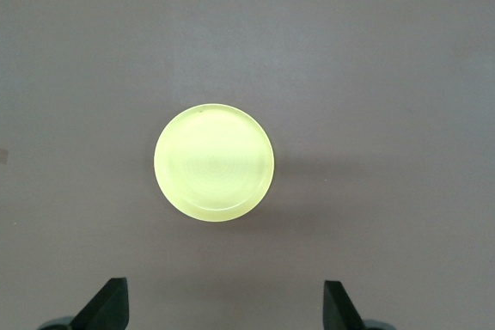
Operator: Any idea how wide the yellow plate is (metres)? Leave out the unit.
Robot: 0.186
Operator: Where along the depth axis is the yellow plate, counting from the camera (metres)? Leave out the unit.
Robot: 0.525
